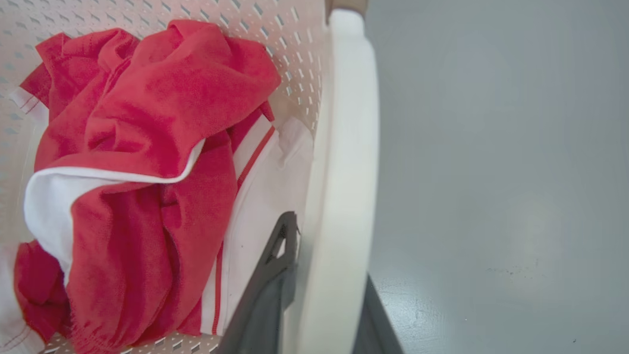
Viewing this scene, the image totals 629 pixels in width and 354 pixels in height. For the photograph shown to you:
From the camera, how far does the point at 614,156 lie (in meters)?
0.197

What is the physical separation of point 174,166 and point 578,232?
9.79 inches

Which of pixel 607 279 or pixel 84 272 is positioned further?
pixel 607 279

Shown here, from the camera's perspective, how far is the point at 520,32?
20.6 cm

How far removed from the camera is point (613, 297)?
0.192 meters

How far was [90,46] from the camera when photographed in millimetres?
169

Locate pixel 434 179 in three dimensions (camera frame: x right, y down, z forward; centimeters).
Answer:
(8.5, 0.2, 21.0)

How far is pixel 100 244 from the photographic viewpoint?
0.388ft

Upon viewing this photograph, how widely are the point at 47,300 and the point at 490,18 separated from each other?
32.0cm

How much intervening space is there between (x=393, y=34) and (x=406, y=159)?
0.304ft

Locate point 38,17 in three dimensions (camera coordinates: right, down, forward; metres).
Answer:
(-0.162, -0.094, 0.159)

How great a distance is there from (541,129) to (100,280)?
271 millimetres

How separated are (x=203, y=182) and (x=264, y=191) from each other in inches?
1.39

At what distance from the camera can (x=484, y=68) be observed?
8.23 inches

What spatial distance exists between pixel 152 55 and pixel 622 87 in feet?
0.959

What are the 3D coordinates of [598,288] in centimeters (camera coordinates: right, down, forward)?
(18.7, 7.4, 19.4)

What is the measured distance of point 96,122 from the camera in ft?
0.366

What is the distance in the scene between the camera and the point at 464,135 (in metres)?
0.209

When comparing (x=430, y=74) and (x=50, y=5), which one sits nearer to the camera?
(x=50, y=5)

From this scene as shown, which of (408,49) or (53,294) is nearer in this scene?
(53,294)

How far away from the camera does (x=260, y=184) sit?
6.42 inches
